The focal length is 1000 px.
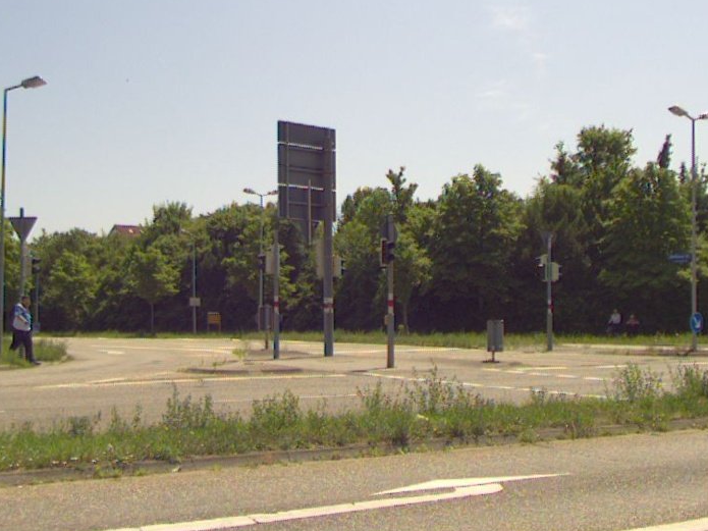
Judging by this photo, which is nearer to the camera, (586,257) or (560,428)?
(560,428)

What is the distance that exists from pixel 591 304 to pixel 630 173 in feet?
24.9

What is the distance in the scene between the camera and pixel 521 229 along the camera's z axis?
6422cm

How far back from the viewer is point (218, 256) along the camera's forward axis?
2592 inches

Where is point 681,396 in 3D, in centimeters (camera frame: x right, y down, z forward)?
(418, 164, 1330)

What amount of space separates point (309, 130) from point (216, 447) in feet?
73.0

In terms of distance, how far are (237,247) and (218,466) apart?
5785cm

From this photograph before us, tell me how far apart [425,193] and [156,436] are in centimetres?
7004

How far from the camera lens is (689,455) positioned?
386 inches

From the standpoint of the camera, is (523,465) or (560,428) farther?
(560,428)

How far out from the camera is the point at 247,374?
18.6 meters

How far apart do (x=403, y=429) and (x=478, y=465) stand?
148 centimetres

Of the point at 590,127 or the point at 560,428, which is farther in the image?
the point at 590,127

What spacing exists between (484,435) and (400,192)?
202 feet

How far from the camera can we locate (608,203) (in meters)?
60.0

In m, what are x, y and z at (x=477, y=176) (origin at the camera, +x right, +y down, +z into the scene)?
(7.49, -5.26, 63.23)

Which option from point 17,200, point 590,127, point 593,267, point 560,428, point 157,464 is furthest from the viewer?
point 590,127

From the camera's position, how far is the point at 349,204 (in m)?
78.8

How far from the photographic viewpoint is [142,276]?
73996 millimetres

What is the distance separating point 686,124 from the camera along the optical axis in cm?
3334

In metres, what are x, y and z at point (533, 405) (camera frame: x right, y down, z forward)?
(2.11, 1.60, 12.11)

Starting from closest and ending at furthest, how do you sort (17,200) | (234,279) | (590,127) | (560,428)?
(560,428) → (17,200) → (590,127) → (234,279)

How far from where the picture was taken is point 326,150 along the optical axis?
3067cm
